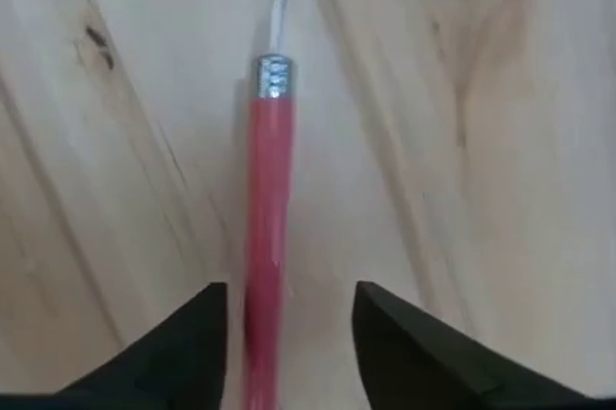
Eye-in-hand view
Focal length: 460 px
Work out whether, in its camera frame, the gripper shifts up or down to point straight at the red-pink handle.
Up.
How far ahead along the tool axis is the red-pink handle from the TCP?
0.006 m.
